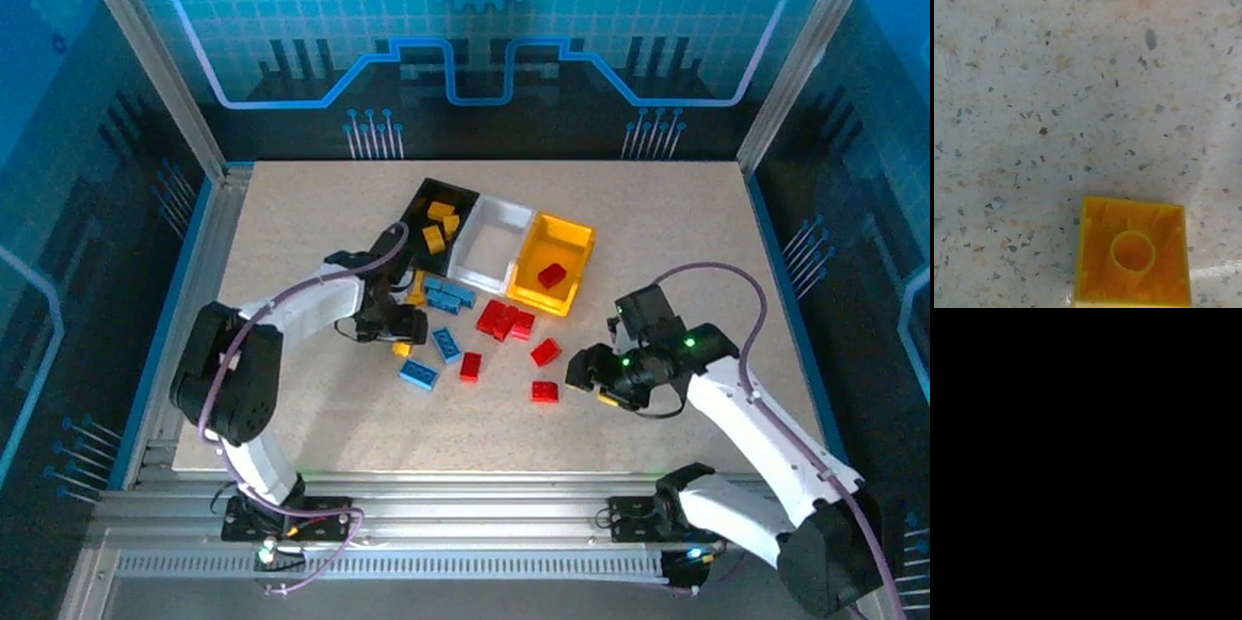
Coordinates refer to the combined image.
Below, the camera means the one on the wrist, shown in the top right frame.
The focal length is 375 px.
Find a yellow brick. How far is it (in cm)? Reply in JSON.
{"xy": [1132, 274], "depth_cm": 10.5}
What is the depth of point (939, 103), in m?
0.107
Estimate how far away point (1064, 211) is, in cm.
12.1
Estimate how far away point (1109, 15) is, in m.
0.105
